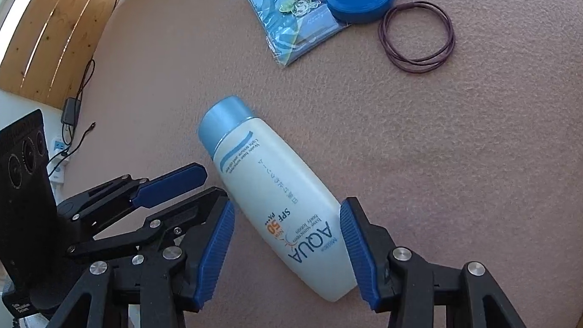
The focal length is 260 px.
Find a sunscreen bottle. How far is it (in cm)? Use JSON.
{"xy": [276, 202], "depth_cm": 13.3}
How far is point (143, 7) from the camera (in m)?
0.413
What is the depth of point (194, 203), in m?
0.145
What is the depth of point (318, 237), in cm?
12.1
